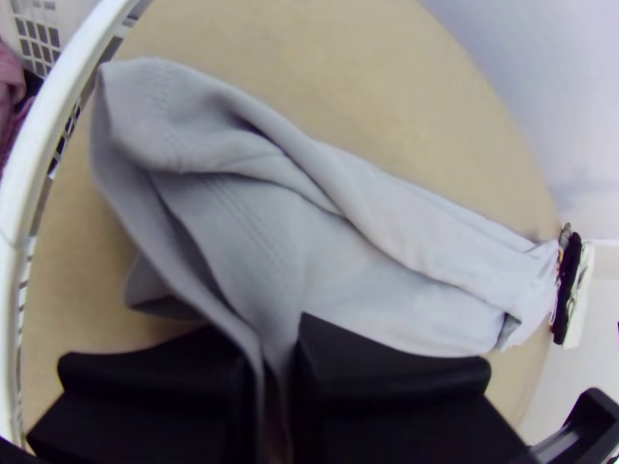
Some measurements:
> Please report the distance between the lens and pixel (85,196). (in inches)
~4.1 in.
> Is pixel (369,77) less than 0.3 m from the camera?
Yes.
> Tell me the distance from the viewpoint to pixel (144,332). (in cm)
~11.8 cm.
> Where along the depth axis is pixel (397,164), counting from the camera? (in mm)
~209 mm.
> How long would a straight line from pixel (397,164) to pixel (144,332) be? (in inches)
~7.7 in.
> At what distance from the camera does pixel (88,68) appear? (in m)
~0.106 m.
